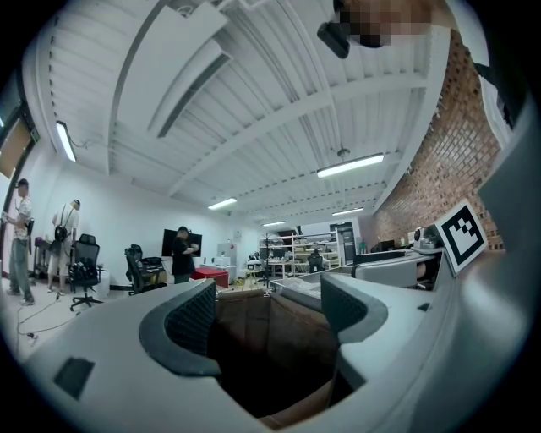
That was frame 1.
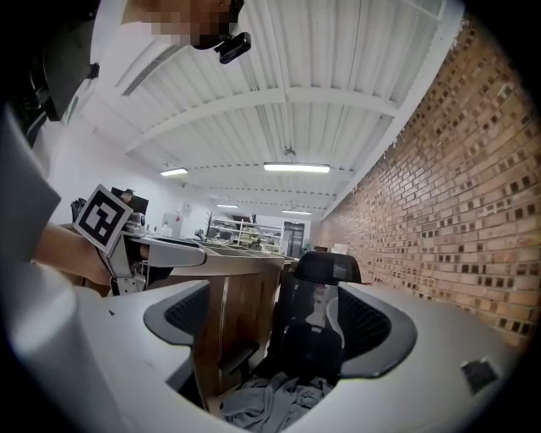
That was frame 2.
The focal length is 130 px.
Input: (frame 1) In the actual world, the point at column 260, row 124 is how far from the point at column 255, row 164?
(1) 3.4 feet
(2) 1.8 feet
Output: 1
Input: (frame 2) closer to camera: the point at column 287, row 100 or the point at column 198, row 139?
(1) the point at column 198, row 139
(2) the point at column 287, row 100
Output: 2
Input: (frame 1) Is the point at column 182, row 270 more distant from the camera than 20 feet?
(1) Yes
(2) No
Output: 2
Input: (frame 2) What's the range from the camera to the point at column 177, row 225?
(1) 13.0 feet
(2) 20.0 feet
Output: 1
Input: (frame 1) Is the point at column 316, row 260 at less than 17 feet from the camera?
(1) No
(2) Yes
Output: 2
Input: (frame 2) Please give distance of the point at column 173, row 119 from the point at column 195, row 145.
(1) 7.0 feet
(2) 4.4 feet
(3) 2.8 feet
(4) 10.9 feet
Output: 3
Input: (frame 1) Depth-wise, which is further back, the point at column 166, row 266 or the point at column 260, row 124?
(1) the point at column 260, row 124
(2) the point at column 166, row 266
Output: 2
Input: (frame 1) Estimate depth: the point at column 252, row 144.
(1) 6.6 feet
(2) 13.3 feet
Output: 1
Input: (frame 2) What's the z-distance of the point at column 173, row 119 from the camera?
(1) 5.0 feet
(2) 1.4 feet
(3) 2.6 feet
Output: 1
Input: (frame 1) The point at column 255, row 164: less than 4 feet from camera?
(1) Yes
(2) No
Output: 2
